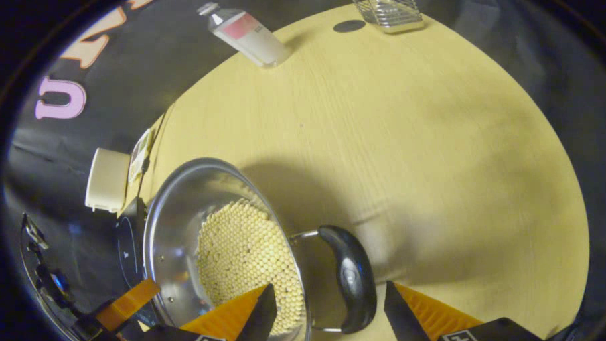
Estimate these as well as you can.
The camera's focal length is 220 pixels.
How far does pixel (191, 170) lie from the point of view of this shot in cm?
Around 21.3 cm.
How far does pixel (473, 333) lie from the point of view of this shot in cm?
Around 4.1 cm.
How far does pixel (201, 92) lie from the point of view of this shot in cm?
Around 45.7 cm.
How far does pixel (179, 229) lie from the point of view of this shot in cm?
Around 26.1 cm.
How far does pixel (225, 73) lie from the point of view of this shot in cm?
Around 42.5 cm.
How far does pixel (279, 155) lie from the point of view of this shot in cm?
Around 25.8 cm.
Checking: how far is pixel (367, 298) from my camera right now in cm?
Close to 9.9 cm.
